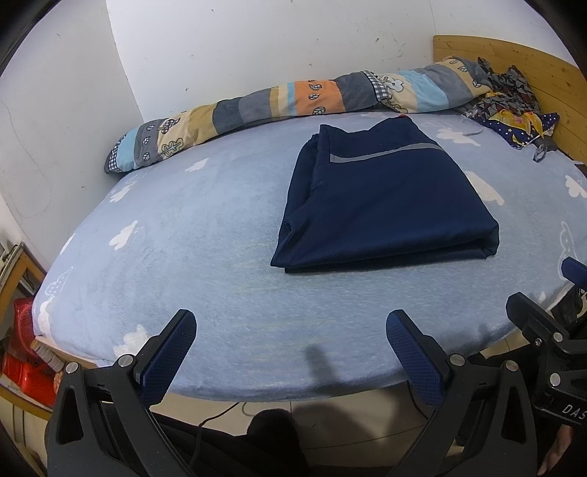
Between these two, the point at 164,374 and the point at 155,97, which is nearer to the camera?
the point at 164,374

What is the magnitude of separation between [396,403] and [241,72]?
5.180 feet

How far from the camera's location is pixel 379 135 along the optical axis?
37.8 cm

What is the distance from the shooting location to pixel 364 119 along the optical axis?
0.631 metres

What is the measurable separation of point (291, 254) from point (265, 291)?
0.176ft

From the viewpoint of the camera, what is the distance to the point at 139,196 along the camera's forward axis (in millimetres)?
582

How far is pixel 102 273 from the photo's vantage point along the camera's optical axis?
0.341 m

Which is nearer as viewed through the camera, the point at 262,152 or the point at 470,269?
the point at 470,269

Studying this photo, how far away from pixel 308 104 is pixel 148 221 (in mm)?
647

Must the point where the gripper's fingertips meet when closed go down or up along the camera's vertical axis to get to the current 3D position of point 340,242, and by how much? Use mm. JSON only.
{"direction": "up", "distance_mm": 38}

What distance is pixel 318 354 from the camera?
0.627 ft

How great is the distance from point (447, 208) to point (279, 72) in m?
1.277

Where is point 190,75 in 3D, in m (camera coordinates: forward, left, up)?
(0.957, 0.600, 1.007)

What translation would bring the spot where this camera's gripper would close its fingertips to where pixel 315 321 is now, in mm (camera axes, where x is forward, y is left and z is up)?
(84, -23, -40)

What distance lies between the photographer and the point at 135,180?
2.417ft

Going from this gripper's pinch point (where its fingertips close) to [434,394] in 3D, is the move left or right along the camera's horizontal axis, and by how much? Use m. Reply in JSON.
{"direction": "right", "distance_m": 0.048}

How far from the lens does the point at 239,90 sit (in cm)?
107.7

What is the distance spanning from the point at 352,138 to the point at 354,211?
0.227 meters

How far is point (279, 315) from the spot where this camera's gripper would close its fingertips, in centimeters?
10.3

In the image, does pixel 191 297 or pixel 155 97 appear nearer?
pixel 191 297

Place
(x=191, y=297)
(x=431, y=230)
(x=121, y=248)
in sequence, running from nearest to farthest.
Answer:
(x=431, y=230) < (x=191, y=297) < (x=121, y=248)

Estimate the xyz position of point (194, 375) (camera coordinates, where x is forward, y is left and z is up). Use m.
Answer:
(0.195, 0.103, -0.137)

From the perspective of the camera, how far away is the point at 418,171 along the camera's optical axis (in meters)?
0.263

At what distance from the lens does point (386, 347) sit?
0.591 feet

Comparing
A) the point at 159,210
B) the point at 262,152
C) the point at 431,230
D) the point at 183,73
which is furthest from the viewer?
the point at 183,73

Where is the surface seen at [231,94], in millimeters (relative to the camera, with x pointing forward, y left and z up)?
(1086, 361, 898)

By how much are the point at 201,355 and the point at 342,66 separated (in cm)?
146.6
